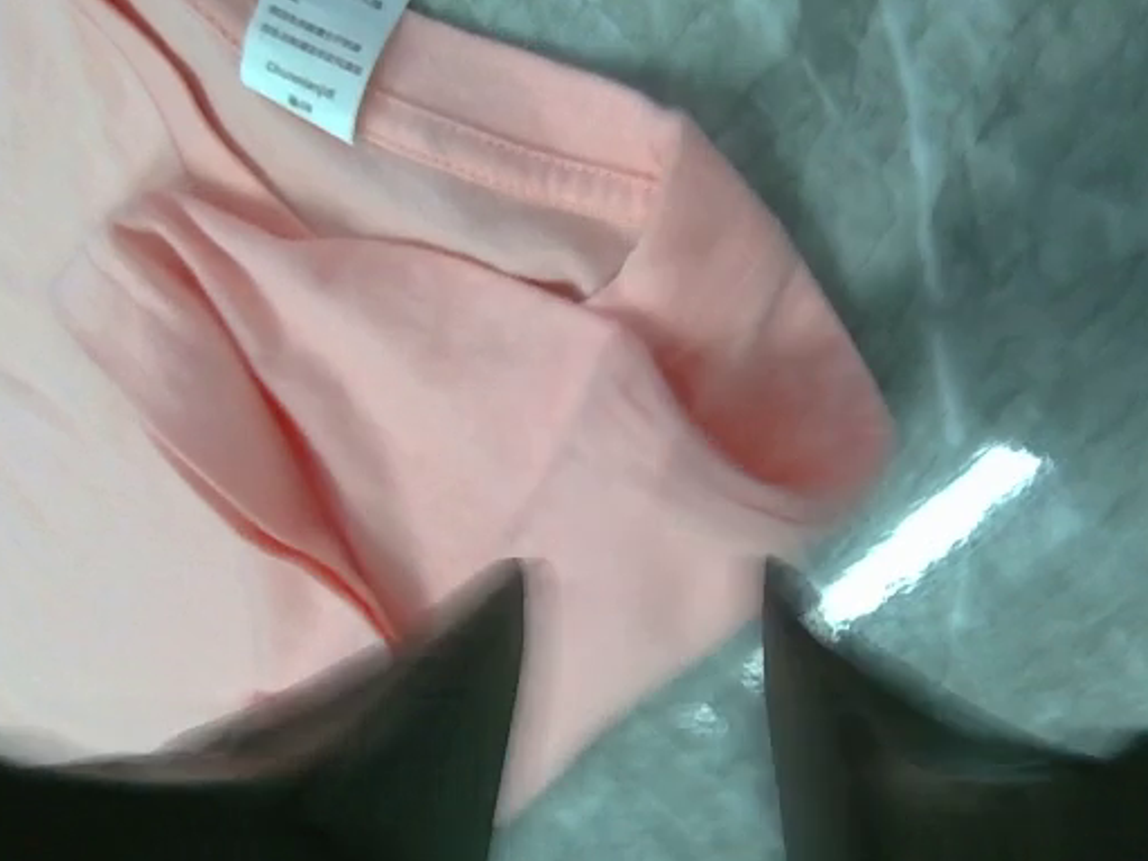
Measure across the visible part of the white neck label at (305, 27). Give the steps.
True span ≈ 2.7 cm
Edge pixels: (260, 4), (376, 63)
Apparent span = √((376 - 260)² + (63 - 4)²) = 130 px
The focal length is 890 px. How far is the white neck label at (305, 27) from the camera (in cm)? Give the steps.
Distance = focal length · true span / apparent span = 890 · 2.7 / 130 = 18.5 cm
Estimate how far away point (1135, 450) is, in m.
0.163
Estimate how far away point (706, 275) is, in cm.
17.8
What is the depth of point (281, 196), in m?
0.214
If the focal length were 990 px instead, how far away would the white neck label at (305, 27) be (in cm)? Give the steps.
Distance = focal length · true span / apparent span = 990 · 2.7 / 130 = 20.6 cm
